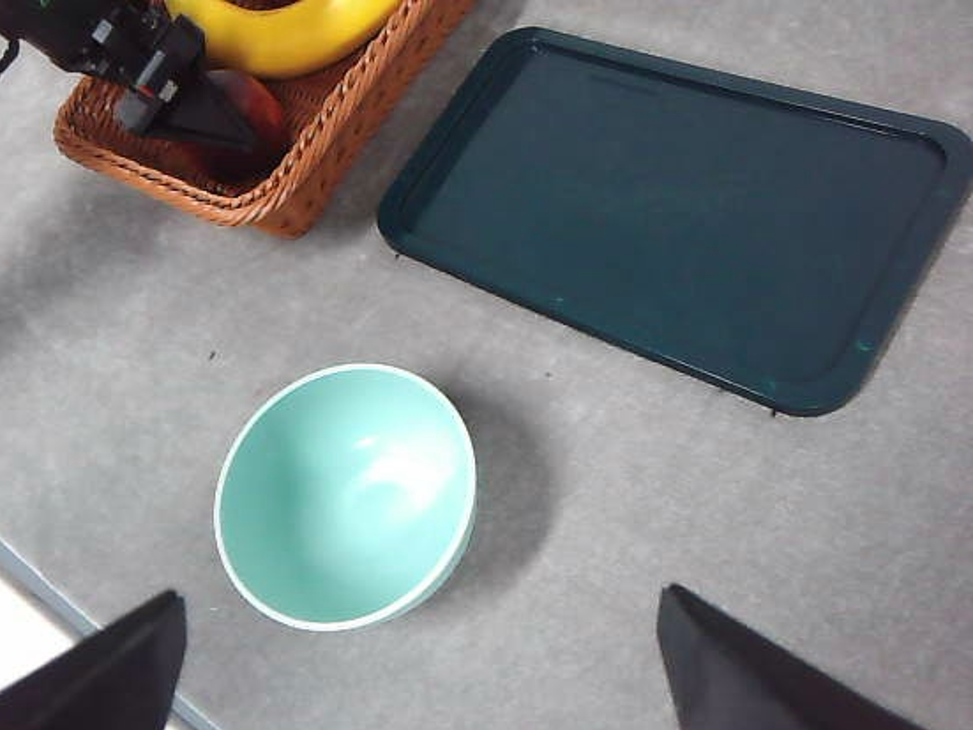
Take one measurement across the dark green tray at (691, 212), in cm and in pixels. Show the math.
Physical span ≈ 27.0 cm
Opposite edges: (452, 99), (915, 290)
Apparent span = √((915 - 452)² + (290 - 99)²) = 501 px
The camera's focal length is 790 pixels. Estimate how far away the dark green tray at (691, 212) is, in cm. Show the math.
Distance from the camera = focal length · physical span / apparent span = 790 · 27.0 / 501 = 42.6 cm
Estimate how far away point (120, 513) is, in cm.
43.6
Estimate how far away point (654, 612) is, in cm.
33.6
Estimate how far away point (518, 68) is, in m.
0.474
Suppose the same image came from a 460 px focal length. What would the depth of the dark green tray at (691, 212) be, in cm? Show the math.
Distance from the camera = focal length · physical span / apparent span = 460 · 27.0 / 501 = 24.8 cm
